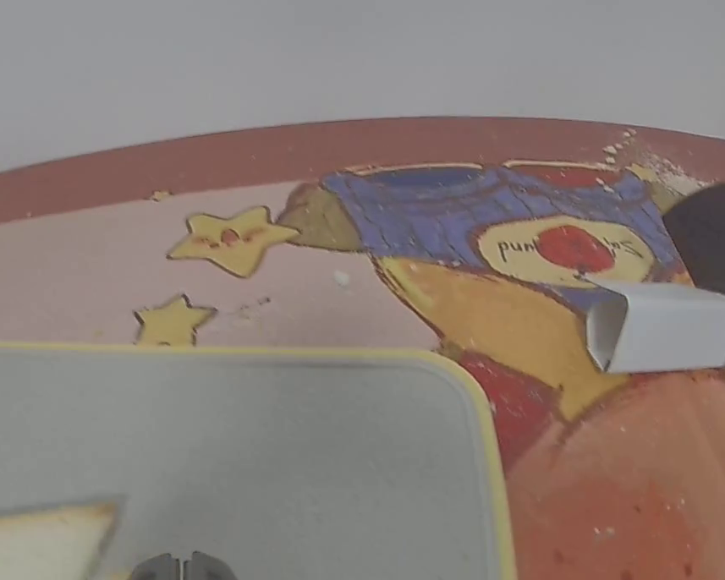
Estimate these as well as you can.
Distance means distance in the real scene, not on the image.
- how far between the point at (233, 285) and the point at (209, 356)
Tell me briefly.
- About 4 cm, straight-line.
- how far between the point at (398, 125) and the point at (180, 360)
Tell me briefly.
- About 23 cm, straight-line.
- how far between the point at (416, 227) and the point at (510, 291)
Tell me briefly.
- About 5 cm, straight-line.
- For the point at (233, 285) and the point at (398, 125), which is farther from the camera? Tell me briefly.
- That would be the point at (398, 125).
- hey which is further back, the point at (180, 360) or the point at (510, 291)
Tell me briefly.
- The point at (510, 291) is further away.
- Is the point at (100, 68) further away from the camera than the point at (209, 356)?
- yes
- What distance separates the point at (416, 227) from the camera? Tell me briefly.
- Depth: 22 cm.
